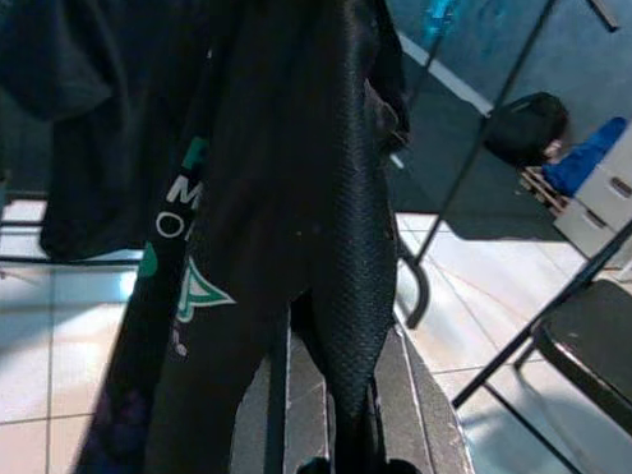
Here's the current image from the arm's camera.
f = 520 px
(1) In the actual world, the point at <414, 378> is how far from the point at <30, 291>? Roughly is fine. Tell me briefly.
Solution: Looks like 1141 mm.
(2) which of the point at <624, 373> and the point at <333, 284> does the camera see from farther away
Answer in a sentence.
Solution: The point at <624, 373> is further away.
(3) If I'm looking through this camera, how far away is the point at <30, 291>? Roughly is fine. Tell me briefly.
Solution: 1037 mm from the camera.
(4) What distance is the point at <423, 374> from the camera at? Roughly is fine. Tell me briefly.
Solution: Estimated at 75 mm.
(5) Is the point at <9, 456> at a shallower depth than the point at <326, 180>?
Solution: Nope.
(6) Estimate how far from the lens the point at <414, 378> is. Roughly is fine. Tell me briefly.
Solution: 74 mm from the camera.
